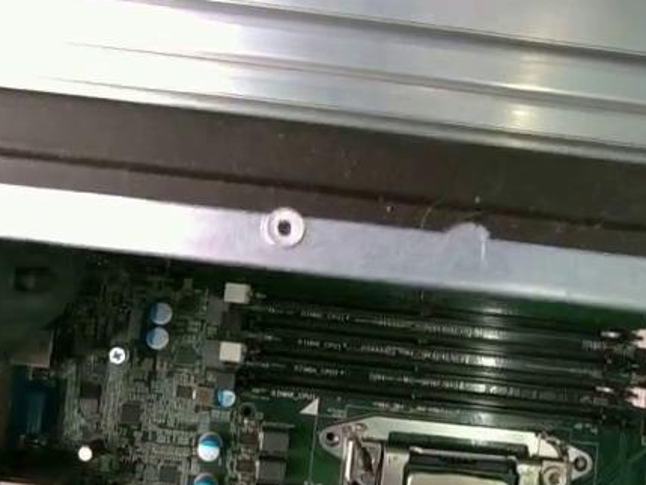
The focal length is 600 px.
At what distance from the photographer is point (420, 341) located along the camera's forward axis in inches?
8.84

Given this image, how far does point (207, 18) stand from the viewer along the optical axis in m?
0.245

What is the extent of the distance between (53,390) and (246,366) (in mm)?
71

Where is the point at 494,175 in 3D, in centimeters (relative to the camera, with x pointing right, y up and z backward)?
(2.1, 0.8, -7.6)

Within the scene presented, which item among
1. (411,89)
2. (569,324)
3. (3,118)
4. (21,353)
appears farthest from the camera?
(411,89)

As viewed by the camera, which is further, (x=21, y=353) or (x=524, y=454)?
(x=524, y=454)

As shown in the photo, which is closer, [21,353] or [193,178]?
[193,178]

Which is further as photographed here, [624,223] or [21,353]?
[21,353]

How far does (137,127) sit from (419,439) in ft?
0.603

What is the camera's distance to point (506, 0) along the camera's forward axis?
0.261m

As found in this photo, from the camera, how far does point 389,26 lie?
0.835 ft

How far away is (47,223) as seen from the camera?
0.071m

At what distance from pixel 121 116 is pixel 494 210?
0.047 m

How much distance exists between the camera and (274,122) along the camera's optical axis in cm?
7.3

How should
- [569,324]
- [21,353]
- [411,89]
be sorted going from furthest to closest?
[411,89], [569,324], [21,353]

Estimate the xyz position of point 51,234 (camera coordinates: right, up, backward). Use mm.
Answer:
(-34, 1, -71)

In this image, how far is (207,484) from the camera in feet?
0.671

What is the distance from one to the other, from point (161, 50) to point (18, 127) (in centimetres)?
18.7

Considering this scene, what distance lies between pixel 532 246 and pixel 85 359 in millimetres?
180

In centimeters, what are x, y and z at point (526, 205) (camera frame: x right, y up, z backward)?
(2.5, 0.5, -7.7)

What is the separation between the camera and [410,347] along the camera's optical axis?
0.735ft

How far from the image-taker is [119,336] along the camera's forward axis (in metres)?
0.213
